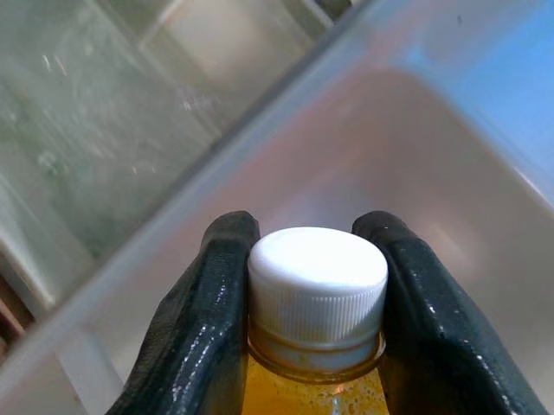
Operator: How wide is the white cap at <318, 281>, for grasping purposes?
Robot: 25 mm
